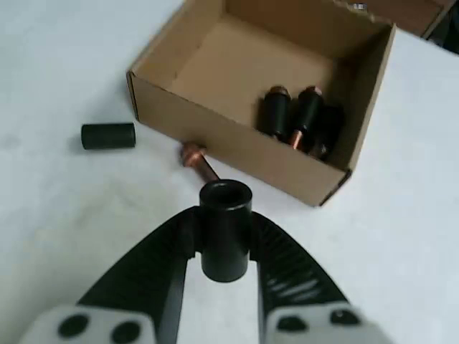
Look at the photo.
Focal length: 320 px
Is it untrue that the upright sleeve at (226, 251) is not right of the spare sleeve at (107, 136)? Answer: Yes.
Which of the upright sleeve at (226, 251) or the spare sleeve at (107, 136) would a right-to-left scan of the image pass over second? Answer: The spare sleeve.
